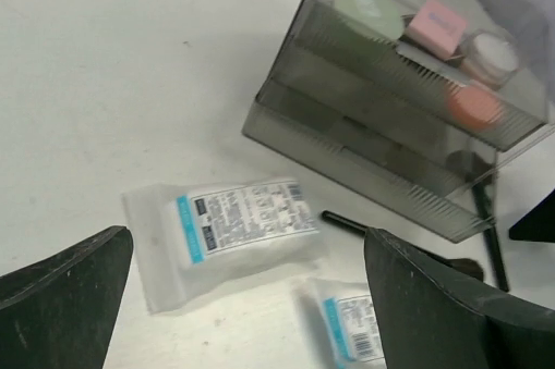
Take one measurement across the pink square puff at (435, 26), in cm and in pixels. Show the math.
Real size ≈ 5.0 cm
Edges: (417, 14), (458, 43)
Size in the image = √((458 - 417)² + (43 - 14)²) = 50 px
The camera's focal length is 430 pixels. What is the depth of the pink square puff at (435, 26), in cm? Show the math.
Depth = focal length × real size / size in the image = 430 × 5.0 / 50 = 43.0 cm
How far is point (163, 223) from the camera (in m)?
0.37
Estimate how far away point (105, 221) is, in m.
0.38
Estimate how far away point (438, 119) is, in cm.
40.8
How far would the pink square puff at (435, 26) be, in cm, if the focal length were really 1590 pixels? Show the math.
Depth = focal length × real size / size in the image = 1590 × 5.0 / 50 = 159.0 cm
